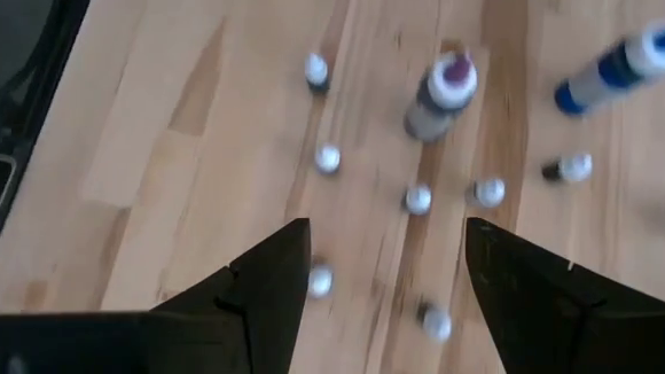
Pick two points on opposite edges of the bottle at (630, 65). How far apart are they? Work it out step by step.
True size ~ 3.2 cm
Edge pixels: (619, 42), (640, 84)
Apparent size = sqrt((640 - 619)**2 + (84 - 42)**2) = 47 px
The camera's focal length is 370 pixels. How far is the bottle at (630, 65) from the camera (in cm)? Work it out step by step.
Depth = focal length * true size / apparent size = 370 * 3.2 / 47 = 25.2 cm
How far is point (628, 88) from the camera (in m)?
0.260
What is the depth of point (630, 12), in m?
0.344
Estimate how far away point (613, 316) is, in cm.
5.4
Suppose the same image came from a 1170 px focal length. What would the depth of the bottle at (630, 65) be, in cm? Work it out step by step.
Depth = focal length * true size / apparent size = 1170 * 3.2 / 47 = 79.7 cm
